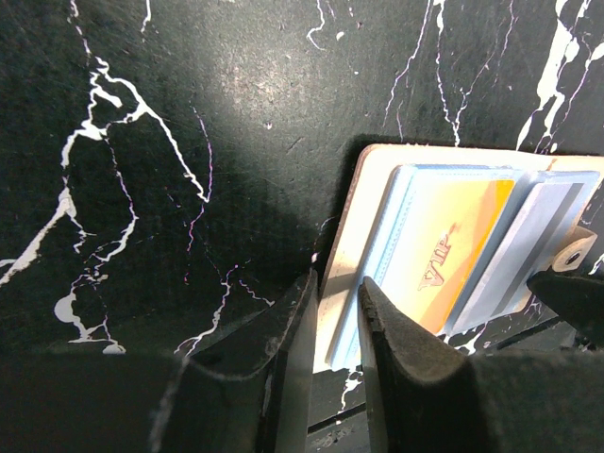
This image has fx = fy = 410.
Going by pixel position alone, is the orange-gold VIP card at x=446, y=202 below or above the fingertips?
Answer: In the photo, the orange-gold VIP card at x=446, y=202 is above the fingertips.
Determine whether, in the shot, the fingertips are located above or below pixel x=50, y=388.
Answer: In the shot, the fingertips are above pixel x=50, y=388.
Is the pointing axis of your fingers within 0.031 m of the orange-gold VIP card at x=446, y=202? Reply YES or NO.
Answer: NO.
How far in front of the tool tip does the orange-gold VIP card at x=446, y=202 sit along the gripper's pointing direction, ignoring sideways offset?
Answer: About 2.4 cm along the axis.
